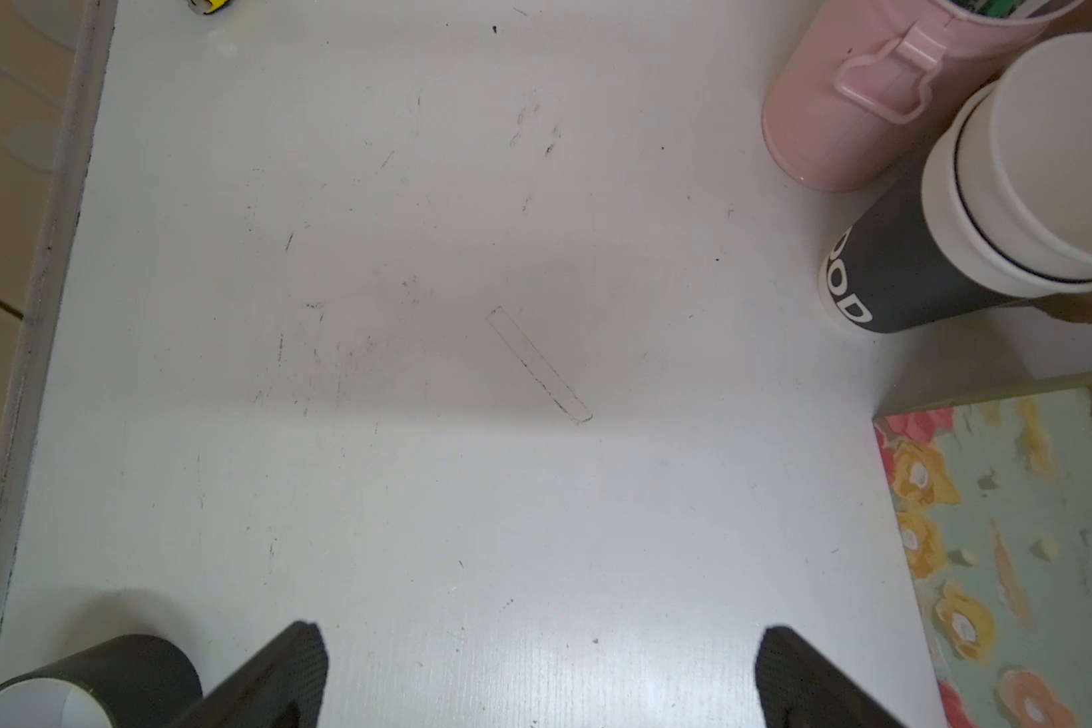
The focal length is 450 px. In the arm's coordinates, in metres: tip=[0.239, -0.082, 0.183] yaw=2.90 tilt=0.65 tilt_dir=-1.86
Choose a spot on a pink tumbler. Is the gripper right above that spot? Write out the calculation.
Pink tumbler: pixel (891, 62)
Going straight down, the gripper lands at: (530, 546)
Gap right in the image ≈ 0.170 m
Gap up in the image ≈ 0.216 m
Image right, in the arm's axes = (cos(yaw), sin(yaw)) = (cos(2.90), sin(2.90)) = (-0.971, 0.239)
Image up, in the arm's axes = (-sin(yaw), cos(yaw)) = (-0.239, -0.971)
Move = gap right * image right + gap up * image up = 0.170 * (-0.971, 0.239) + 0.216 * (-0.239, -0.971) = (-0.217, -0.169) m
Goal = tip + move = (0.239, -0.082) + (-0.217, -0.169) = (0.022, -0.251) m
Distance to move = sqrt((-0.217)^2 + (-0.169)^2) = 0.275 m
Lined up (within 0.02 m)? 0.275 >= 0.02, so no
